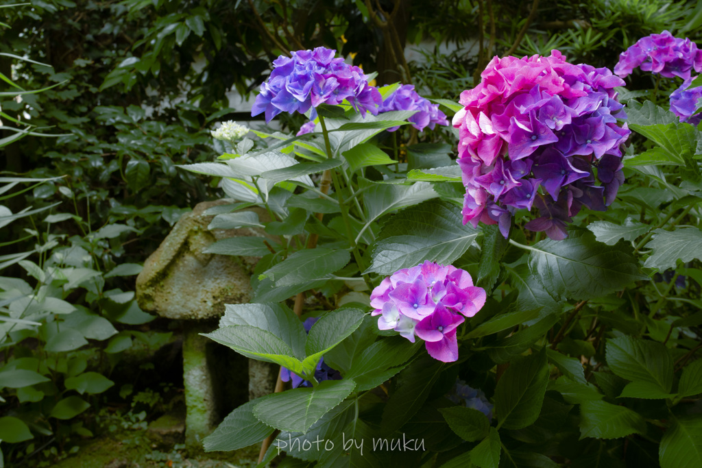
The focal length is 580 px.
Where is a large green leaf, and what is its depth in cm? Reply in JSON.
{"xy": [583, 266], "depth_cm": 69.1}
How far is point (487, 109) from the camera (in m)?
0.66
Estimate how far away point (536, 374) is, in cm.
75.2
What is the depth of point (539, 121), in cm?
62.1
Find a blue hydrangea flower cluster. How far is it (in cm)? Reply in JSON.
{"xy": [315, 85], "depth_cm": 76.5}
